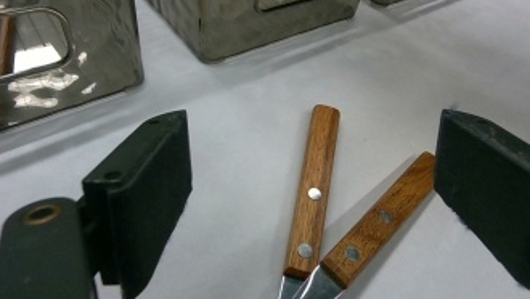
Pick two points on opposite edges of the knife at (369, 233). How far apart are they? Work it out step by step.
Real size ≈ 1.4 cm
Edges: (357, 222), (383, 245)
Apparent size = √((383 - 357)² + (245 - 222)²) = 35 px
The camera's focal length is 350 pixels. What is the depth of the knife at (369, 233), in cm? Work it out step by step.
Distance from the camera = focal length × real size / apparent size = 350 × 1.4 / 35 = 14.0 cm
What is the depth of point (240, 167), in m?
0.178
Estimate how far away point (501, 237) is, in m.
0.075
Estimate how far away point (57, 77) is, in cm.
16.6
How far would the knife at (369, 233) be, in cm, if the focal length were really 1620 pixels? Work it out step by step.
Distance from the camera = focal length × real size / apparent size = 1620 × 1.4 / 35 = 64.8 cm
